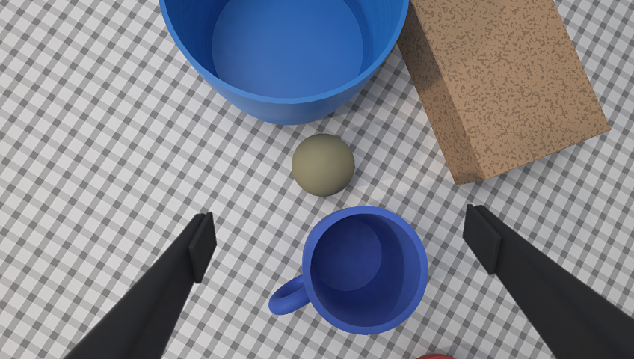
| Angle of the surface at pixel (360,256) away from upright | 90 deg |
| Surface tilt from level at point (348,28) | 0 deg |
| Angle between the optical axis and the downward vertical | 6 deg |
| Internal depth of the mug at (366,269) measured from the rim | 8 centimetres |
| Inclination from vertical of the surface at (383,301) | 2 deg |
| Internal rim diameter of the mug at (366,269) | 7 centimetres |
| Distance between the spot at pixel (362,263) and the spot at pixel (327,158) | 10 centimetres |
